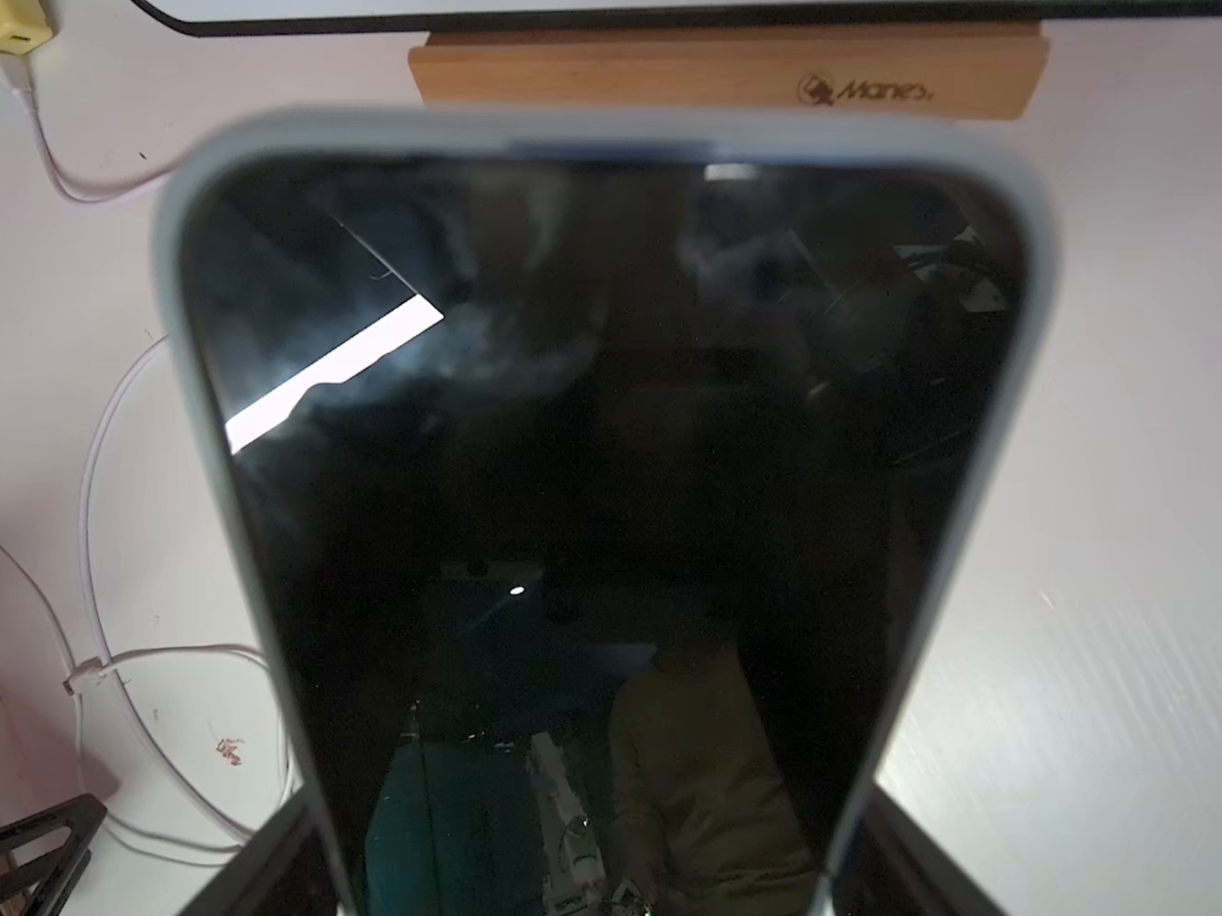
### What is the length of the wooden stand at (726, 69) at its widest or tallest, whichever is longer?
1: 4.6 inches
2: 7.5 inches
2

### The wooden stand at (726, 69) is how far from the camera?
1: 4.1 inches
2: 7.2 inches
2

